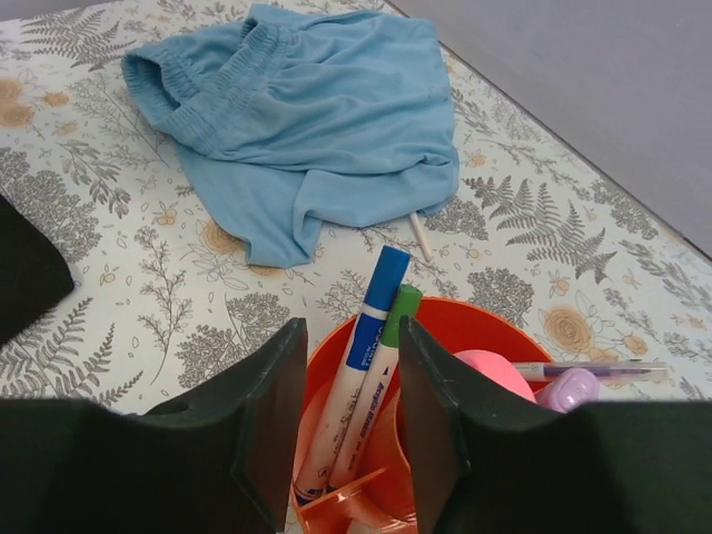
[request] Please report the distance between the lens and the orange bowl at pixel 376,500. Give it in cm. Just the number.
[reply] 23.4
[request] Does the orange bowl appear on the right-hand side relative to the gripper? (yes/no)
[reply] Yes
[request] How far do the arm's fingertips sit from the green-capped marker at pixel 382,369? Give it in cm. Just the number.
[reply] 7.6
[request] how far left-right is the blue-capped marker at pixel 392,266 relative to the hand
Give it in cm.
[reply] right by 1.9
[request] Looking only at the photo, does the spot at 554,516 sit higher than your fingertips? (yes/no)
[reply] No
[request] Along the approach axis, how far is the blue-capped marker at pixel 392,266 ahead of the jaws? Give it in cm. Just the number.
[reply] 5.8
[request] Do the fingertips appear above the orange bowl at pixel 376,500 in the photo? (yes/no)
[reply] Yes
